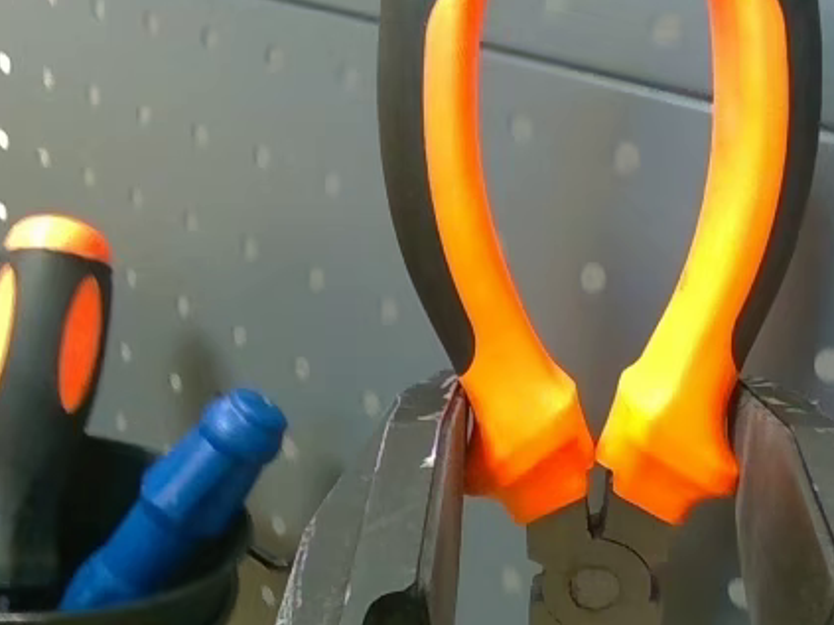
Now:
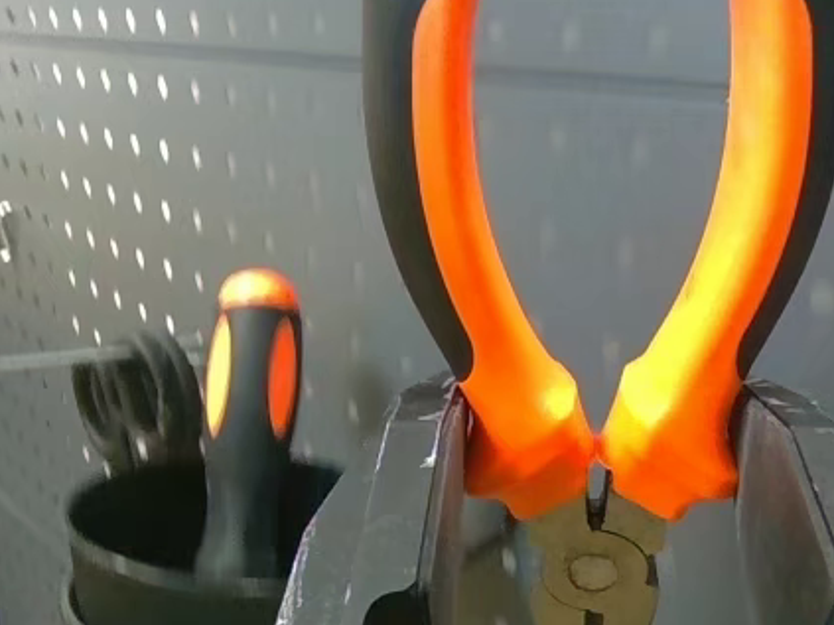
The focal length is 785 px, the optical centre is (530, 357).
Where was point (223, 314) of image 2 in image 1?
[8, 263]
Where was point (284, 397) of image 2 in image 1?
[82, 363]
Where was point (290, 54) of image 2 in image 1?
out of view
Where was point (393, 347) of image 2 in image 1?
[227, 315]
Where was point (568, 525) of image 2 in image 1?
moved
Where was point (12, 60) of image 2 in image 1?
out of view
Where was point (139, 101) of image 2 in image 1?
out of view
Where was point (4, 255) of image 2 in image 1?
out of view
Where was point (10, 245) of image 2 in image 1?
out of view
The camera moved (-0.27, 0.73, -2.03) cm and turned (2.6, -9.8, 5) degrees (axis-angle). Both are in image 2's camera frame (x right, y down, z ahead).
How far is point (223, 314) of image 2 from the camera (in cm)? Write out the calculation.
Match in image 1: (8, 263)
Lens distortion: small
With the camera's turn undone = (8, 263) rotated by (-2.6, 9.8, -5) degrees = (181, 342)
Parallax in x = 181 - 223 = -42 px
Pixels from centre = 181 - 530 = -349 px
Depth = (focal length × move right - pixels from centre × move ahead) / parallax = (785 × (-0.27) - (-349) × (-2.03)) / (-42) = (-211.95 - 708.47) / (-42) = -920.42 / (-42) = 21.9 cm
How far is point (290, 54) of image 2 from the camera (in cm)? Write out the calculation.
Match in image 1: out of view, so can't triangulate
Estimated depth ≈ 26.4 cm
